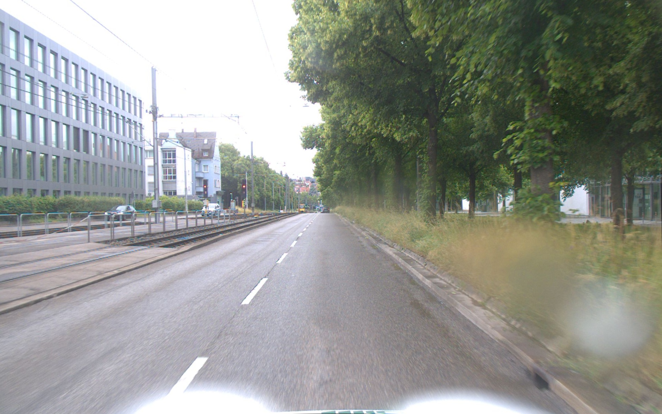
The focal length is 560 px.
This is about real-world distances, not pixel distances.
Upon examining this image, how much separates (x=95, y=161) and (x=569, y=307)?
71.4 meters

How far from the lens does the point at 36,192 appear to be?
55.0m

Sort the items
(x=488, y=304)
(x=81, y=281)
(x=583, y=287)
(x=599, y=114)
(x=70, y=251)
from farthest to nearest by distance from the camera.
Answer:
(x=599, y=114), (x=70, y=251), (x=81, y=281), (x=488, y=304), (x=583, y=287)

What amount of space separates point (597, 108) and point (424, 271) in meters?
8.00

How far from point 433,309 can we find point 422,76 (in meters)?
11.2

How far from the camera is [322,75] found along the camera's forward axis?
17.0m

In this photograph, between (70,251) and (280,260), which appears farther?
(70,251)

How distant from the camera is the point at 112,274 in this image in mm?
11663

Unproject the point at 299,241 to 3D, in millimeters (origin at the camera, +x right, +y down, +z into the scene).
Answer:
(-1578, 1511, 23446)

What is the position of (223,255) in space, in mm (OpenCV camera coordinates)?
(-3390, 1485, 16681)

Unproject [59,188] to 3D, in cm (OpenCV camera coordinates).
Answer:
(-2969, -157, 5970)

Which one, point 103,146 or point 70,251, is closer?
point 70,251

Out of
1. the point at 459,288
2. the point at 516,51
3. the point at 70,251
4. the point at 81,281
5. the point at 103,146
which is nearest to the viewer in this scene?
the point at 516,51

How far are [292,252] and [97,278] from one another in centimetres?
795

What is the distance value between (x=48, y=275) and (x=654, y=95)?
1392 cm

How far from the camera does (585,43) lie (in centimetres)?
741

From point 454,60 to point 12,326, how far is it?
6856mm

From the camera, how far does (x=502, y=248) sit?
27.8 feet

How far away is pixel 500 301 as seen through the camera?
6.09m

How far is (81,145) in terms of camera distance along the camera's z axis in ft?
214

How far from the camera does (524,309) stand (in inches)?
231

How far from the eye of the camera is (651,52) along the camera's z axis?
11.1 metres
